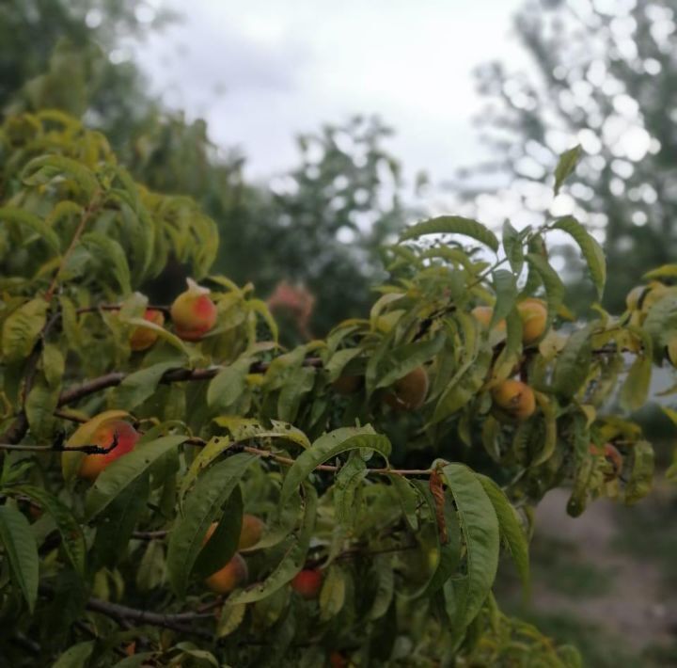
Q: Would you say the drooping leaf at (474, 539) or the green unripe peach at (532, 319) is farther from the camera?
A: The green unripe peach
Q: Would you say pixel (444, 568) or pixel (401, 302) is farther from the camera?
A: Pixel (401, 302)
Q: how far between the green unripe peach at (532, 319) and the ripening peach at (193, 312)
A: 0.36 m
